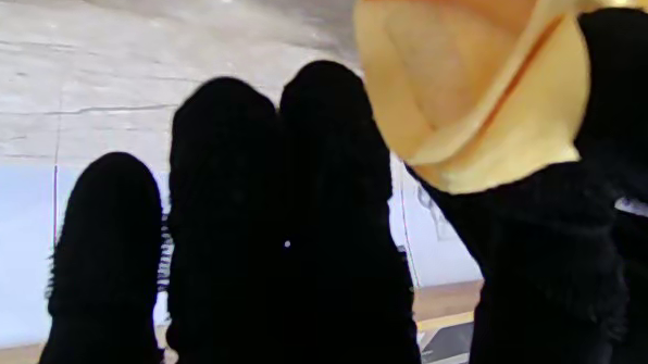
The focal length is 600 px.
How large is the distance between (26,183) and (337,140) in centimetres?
36.5

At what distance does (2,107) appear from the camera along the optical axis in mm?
248

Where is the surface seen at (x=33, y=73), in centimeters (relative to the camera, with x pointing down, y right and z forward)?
(-3.8, -10.0, 20.9)

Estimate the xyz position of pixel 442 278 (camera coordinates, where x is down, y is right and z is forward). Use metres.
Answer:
(0.106, 0.133, 0.658)

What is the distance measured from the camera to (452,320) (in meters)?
0.646

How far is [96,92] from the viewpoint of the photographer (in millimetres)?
235

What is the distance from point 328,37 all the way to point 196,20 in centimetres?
4.1

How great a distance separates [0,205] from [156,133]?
6.02 inches

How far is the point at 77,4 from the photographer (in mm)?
155

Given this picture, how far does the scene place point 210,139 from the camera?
9.6 cm

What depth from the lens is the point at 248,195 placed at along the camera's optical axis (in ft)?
0.313

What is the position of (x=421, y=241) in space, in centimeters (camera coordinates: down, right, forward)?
(6.4, 10.8, 64.8)

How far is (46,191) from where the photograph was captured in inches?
16.14

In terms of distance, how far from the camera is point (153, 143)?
0.331m

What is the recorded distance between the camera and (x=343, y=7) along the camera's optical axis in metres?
0.161
